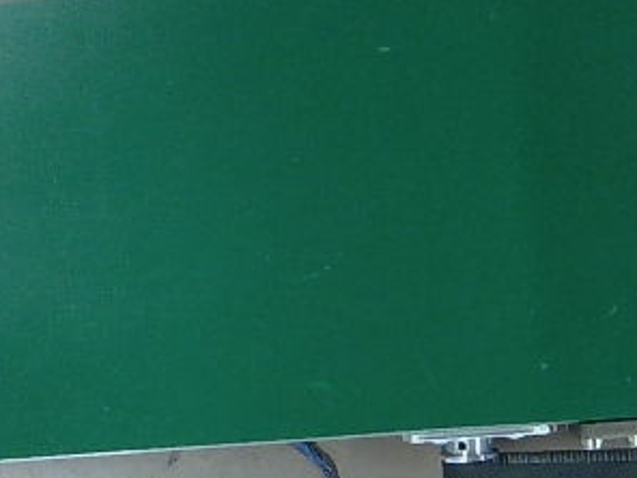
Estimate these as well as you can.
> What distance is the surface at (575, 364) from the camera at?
31.9 centimetres
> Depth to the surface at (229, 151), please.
33.0 centimetres
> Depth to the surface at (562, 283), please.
32.2 centimetres
